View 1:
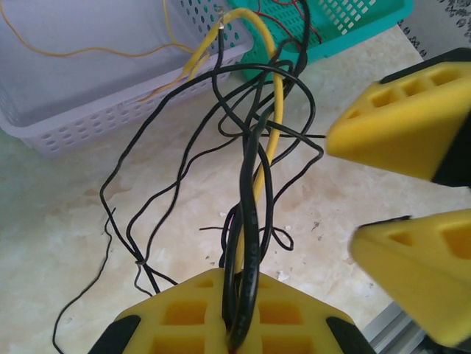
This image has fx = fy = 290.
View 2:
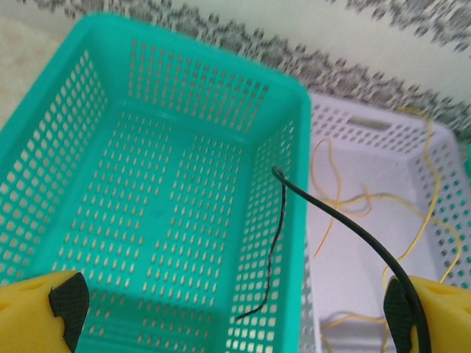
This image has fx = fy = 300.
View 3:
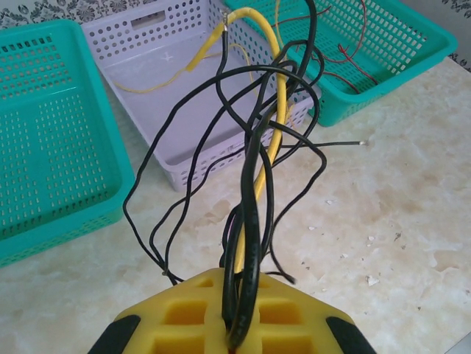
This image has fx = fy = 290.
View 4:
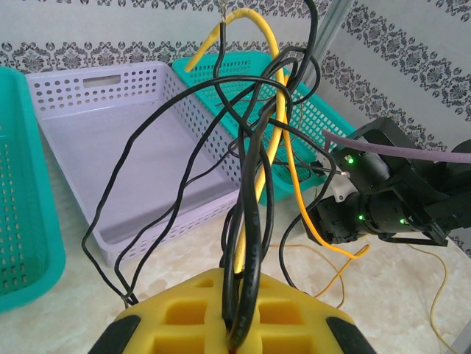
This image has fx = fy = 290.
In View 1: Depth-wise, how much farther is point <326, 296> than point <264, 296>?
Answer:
The range offset of point <326, 296> beyond point <264, 296> is 26.3 centimetres.
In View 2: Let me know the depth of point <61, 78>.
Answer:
Point <61, 78> appears at a camera distance of 27.4 centimetres.
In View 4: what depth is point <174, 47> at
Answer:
From where the picture was taken, point <174, 47> is about 60.9 centimetres away.
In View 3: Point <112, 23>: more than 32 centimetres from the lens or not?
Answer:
Yes
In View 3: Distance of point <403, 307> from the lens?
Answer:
The camera's distance to point <403, 307> comes out to 35.0 centimetres.
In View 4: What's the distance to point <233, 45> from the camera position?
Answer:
The distance from the camera to point <233, 45> is 68.6 centimetres.
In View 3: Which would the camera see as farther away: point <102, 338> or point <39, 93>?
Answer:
From the camera's viewpoint, the farther of point <102, 338> and point <39, 93> is point <39, 93>.
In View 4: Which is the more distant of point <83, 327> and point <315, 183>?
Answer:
Of point <83, 327> and point <315, 183>, the more remote from the camera is point <315, 183>.
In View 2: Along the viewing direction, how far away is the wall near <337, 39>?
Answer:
Measured from the camera, the wall near <337, 39> is 37.8 centimetres away.
